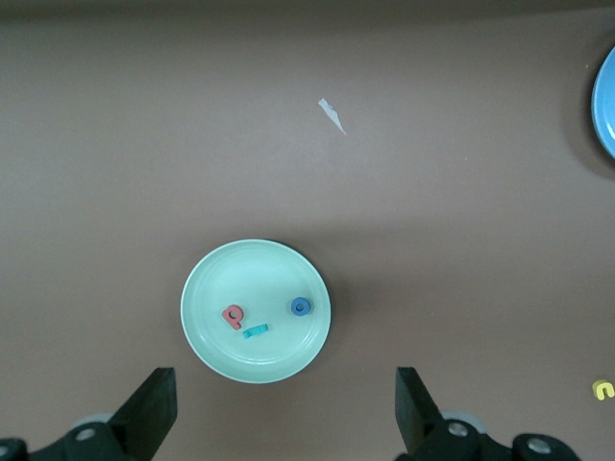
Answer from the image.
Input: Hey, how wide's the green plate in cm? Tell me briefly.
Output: Looks like 20 cm.
